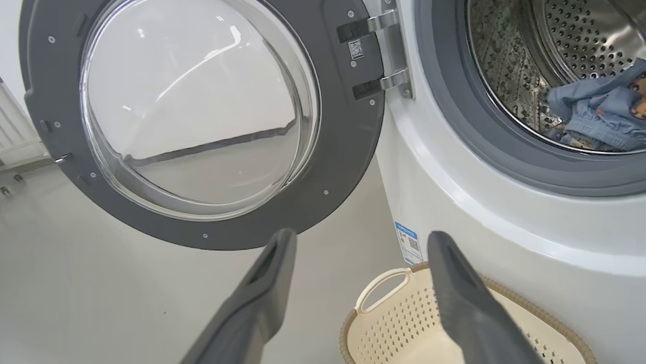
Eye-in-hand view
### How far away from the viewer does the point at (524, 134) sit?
approximately 15.1 in

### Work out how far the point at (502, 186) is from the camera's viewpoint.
approximately 14.7 in

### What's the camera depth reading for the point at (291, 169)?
approximately 17.2 in

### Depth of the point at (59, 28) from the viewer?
approximately 13.9 in

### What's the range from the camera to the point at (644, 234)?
approximately 10.1 in

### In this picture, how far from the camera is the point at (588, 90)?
approximately 12.8 in

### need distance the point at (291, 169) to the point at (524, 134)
approximately 11.6 in

